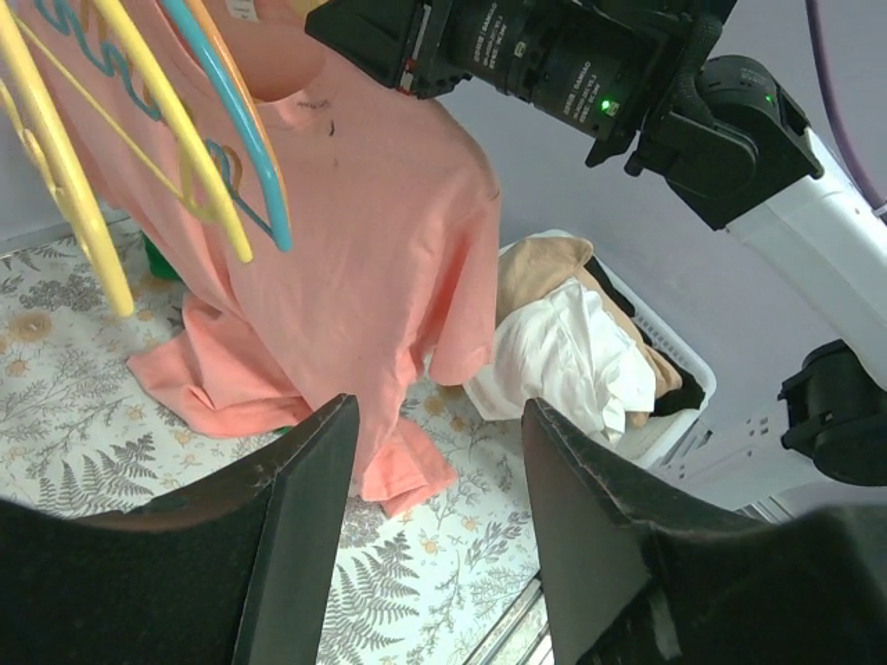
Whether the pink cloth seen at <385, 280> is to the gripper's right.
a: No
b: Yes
a
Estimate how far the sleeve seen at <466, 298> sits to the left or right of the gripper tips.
1.9 centimeters right
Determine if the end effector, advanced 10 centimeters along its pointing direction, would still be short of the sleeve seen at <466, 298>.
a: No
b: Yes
b
